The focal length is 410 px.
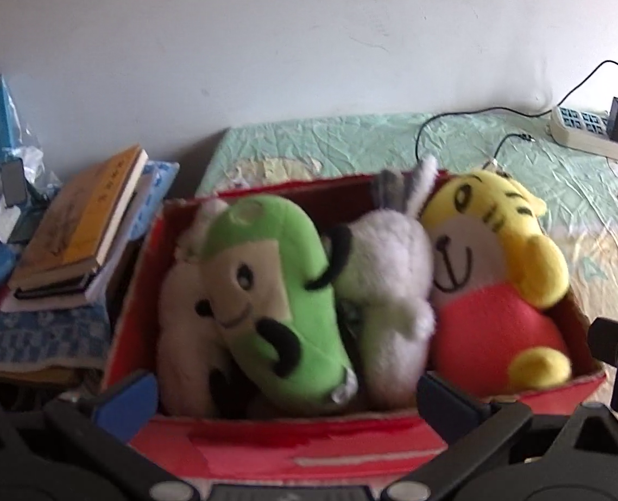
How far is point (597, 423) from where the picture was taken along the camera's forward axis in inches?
2.84

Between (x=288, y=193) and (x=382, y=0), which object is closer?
(x=288, y=193)

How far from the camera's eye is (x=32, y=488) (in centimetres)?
4.7

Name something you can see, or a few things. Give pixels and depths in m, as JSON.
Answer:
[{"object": "yellow tiger plush", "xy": [490, 284], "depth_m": 0.229}, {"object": "white plush", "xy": [393, 289], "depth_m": 0.226}, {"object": "red box", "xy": [280, 449], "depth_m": 0.198}, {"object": "book", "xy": [82, 220], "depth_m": 0.489}, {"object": "green plush", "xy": [272, 306], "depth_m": 0.201}]

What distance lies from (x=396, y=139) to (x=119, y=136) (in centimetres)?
50.8

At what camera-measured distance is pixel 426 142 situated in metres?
0.574

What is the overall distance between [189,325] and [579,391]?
0.781 feet

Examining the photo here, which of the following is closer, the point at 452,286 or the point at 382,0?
the point at 452,286

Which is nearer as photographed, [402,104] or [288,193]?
[288,193]

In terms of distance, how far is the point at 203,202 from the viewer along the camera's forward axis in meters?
0.307

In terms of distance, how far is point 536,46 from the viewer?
0.531m

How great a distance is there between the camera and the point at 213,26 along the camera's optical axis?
553 mm

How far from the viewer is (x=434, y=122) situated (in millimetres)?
616

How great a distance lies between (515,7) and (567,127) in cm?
20.6

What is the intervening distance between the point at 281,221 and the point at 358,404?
109 mm

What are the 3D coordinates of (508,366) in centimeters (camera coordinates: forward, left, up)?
(19.0, -10.7, -6.0)

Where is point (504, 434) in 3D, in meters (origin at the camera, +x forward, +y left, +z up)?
(0.075, -0.043, -0.039)

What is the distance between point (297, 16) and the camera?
0.543m
